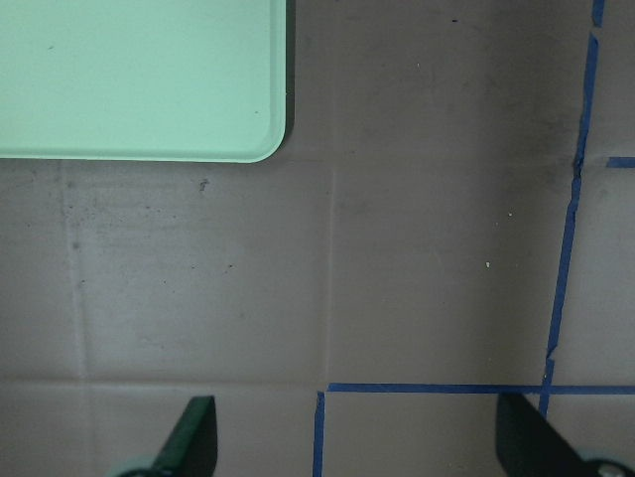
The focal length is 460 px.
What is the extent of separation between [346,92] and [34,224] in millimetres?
317

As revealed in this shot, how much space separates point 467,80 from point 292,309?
0.269 m

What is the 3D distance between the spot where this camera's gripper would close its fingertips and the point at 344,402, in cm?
33.8

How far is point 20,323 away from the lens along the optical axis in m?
0.454

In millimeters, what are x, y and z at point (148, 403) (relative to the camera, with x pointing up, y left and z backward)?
(-169, 176, -475)

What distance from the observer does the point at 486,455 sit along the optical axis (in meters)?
0.495

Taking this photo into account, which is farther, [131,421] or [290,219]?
[131,421]

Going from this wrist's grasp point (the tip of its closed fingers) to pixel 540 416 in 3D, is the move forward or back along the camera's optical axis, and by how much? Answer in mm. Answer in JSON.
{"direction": "back", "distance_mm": 34}

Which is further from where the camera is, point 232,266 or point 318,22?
point 232,266

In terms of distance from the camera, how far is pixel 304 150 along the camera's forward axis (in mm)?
425

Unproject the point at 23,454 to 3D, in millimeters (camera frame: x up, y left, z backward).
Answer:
(-227, 313, -485)

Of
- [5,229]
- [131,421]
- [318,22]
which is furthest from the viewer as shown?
[131,421]

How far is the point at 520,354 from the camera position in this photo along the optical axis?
1.543 feet

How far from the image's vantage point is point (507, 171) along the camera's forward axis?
1.417 ft

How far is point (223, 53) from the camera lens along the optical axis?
1.331 ft

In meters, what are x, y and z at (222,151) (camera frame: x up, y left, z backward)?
(0.081, 0.088, -0.422)

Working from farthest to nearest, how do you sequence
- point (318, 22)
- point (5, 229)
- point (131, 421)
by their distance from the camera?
point (131, 421) → point (5, 229) → point (318, 22)

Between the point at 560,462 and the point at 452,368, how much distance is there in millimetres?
380

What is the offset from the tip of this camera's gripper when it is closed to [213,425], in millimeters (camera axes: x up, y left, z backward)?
(-1, 46, 14)

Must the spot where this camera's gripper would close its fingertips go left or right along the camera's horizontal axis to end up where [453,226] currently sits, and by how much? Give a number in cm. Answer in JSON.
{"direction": "right", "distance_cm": 11.8}

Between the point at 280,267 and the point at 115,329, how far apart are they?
0.176m

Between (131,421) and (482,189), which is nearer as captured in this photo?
(482,189)

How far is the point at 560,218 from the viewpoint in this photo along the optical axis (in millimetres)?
442

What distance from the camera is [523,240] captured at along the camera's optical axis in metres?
0.446

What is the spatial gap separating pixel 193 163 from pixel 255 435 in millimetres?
287

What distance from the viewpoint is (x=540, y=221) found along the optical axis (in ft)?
1.451

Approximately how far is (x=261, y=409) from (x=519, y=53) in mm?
424
